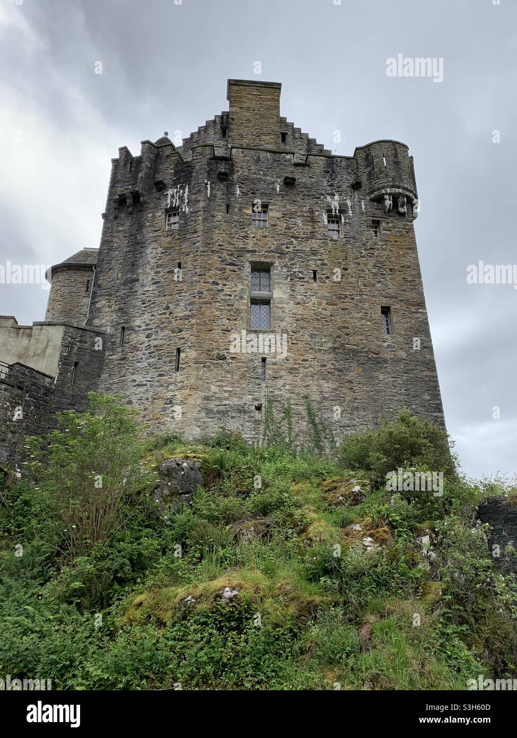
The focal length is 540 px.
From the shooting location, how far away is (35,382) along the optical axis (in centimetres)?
1588

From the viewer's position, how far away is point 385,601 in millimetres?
8398

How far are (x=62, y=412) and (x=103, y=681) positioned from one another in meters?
10.1

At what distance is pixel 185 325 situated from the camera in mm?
17609

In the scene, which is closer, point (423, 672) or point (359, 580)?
point (423, 672)

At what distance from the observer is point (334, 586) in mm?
8766

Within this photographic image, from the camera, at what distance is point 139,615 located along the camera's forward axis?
850 centimetres

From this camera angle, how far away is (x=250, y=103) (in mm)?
21969

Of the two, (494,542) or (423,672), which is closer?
(423,672)

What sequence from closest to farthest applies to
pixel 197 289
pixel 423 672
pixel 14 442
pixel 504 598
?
pixel 423 672, pixel 504 598, pixel 14 442, pixel 197 289

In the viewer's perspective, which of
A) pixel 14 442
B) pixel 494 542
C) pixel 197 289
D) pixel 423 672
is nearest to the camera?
pixel 423 672

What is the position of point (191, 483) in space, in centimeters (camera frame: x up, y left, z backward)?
(-258, 152, -1213)

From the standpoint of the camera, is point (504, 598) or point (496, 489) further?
point (496, 489)

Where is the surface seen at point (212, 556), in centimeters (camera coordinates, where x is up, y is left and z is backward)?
(-342, 84, -983)

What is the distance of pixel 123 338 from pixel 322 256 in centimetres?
759

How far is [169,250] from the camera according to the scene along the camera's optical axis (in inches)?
751

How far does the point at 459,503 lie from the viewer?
10641mm

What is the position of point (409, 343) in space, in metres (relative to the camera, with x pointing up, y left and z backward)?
(0.88, -5.18, -18.48)

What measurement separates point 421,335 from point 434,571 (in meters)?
10.9

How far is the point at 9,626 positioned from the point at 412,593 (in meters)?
6.27

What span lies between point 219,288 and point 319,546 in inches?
421

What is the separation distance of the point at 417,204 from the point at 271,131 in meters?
6.45

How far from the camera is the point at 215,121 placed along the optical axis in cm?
2180
